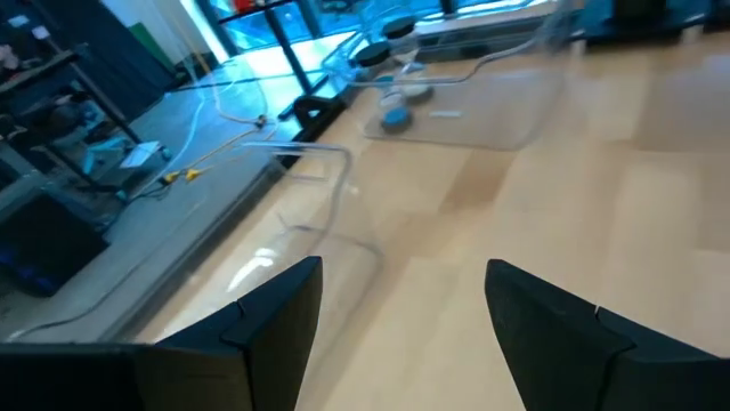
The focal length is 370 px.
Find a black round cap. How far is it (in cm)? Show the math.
Position in the image: (373, 55)
Opposite edges: (356, 60), (389, 49)
Apparent size = √((389 − 356)² + (60 − 49)²) = 35 px
Actual size ≈ 3.9 cm
Depth = focal length × actual size / apparent size = 370 × 3.9 / 35 = 41.2 cm
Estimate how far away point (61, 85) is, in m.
2.68
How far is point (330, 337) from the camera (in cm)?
29.5
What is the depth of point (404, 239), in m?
0.34
